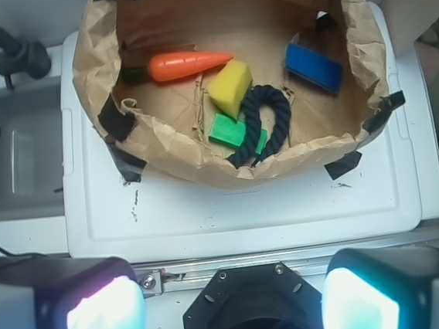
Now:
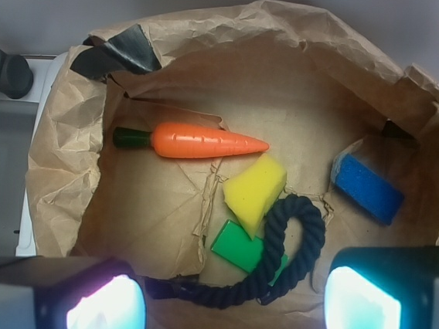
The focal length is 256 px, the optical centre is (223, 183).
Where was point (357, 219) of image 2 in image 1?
[314, 96]
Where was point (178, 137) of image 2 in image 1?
[166, 63]
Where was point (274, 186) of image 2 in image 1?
[241, 75]
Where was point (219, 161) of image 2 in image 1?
[201, 77]
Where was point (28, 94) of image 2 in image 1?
[49, 72]
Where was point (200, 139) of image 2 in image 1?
[182, 60]
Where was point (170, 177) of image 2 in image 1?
[168, 97]
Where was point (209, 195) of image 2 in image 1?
[199, 101]
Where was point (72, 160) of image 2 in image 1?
[102, 55]
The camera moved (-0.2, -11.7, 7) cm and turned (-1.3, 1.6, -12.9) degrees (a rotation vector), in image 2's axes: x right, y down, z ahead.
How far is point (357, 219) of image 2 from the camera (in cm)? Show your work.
Match in image 1: (314, 96)
Lens distortion: small
Corrected for the turn = (314, 96) rotated by (1.3, -1.6, 12.9) degrees = (324, 112)
Parallax in y = 112 - 219 = -107 px
Pixels from centre = 112 - 183 = -71 px
Depth = (focal length · move down - pixels from centre · move ahead) / parallax = (256 · (-11.7) - (-71) · 7) / (-107) = (-2995.2 - (-497)) / (-107) = -2498.2 / (-107) = 23.3 cm
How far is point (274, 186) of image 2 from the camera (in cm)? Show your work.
Match in image 1: (241, 75)
Lens distortion: small
Corrected for the turn = (241, 75) rotated by (1.3, -1.6, 12.9) degrees = (258, 74)
Parallax in y = 74 - 186 = -112 px
Pixels from centre = 74 - 183 = -109 px
Depth = (focal length · move down - pixels from centre · move ahead) / parallax = (256 · (-11.7) - (-109) · 7) / (-112) = (-2995.2 - (-763)) / (-112) = -2232.2 / (-112) = 19.9 cm
